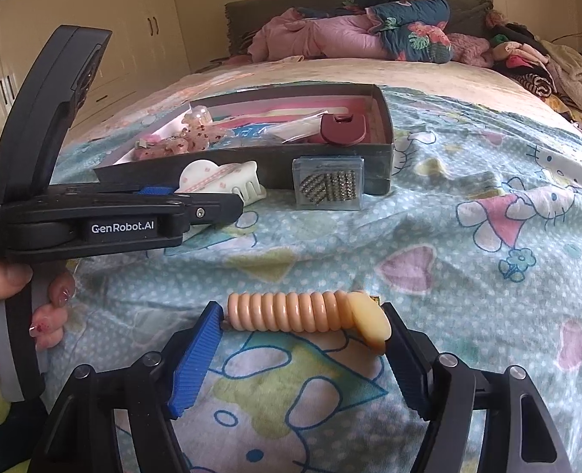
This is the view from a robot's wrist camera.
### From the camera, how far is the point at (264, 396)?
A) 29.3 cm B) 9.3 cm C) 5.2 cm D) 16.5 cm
B)

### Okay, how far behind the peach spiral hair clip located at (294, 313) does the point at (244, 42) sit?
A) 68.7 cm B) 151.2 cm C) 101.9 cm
B)

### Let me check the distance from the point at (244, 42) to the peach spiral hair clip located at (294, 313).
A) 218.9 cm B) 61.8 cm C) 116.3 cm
A)

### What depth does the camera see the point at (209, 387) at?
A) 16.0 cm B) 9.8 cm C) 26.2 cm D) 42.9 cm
B)

